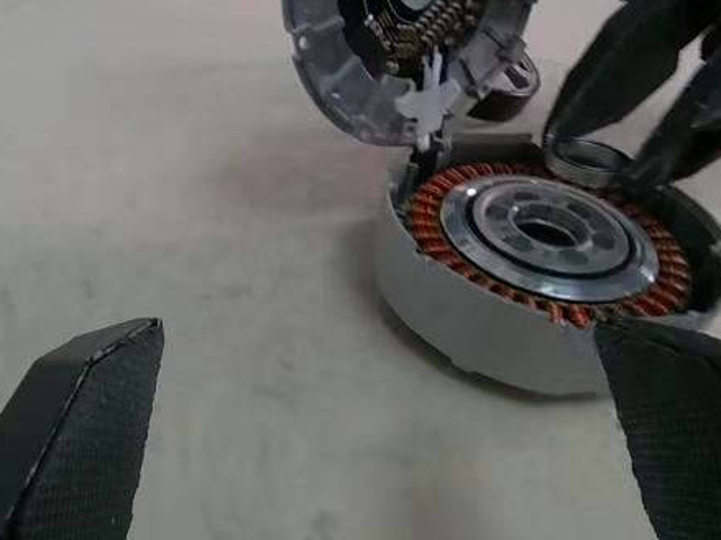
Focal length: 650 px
How much further away from here is the point at [122, 186] than the point at [488, 471]? A rough figure will do.
Answer: 67 mm.
Which is closest to the camera between the point at [444, 419] and the point at [165, 265]?
Answer: The point at [444, 419] is nearer.
Distance, the point at [122, 186] to the point at [444, 419]? A rough figure will do.
Answer: Around 129 mm, point to point.
Distance from camera: which is greater, the point at [58, 294] or the point at [703, 511]?
Answer: My answer is the point at [58, 294].
Tell me the distance between the point at [488, 471] and the point at [703, 511]. A rough figure will do.
Answer: They're about 67 mm apart.
